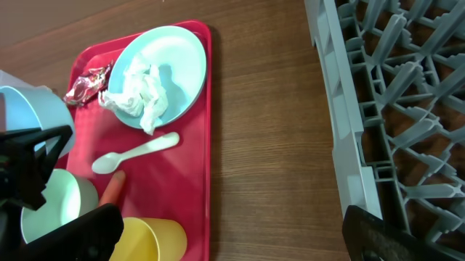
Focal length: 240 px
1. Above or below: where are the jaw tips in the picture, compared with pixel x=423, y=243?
In the picture, the jaw tips are above pixel x=423, y=243.
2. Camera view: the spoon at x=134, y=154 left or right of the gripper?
left
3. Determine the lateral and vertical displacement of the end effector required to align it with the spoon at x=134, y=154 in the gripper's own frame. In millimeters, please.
It's 152 mm to the left and 117 mm down.
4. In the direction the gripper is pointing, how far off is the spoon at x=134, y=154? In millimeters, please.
I'd say 248 mm.
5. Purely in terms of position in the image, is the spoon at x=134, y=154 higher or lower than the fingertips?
The spoon at x=134, y=154 is higher in the image.
